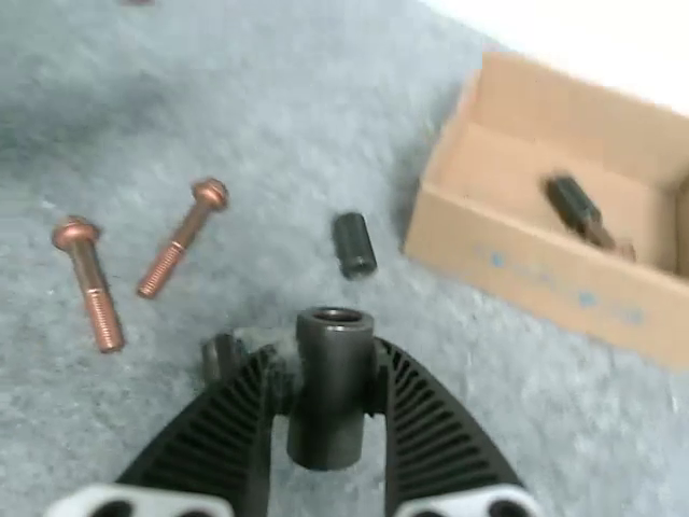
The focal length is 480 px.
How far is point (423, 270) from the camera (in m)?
0.26
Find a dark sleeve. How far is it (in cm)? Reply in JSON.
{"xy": [328, 414], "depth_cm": 11.5}
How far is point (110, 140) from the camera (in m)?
0.29
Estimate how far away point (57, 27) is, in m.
0.35
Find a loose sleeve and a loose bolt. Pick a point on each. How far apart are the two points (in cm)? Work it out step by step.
Loose sleeve: at (353, 245), depth ≈ 24.7 cm
Loose bolt: at (89, 285), depth ≈ 21.8 cm
Difference in the image plane ≈ 11.9 cm
Depth difference = 24.7 - 21.8 = 2.9 cm
Total distance = √(difference in the image plane² + depth difference²) = √(11.9² + 2.9²) = 12.2 cm
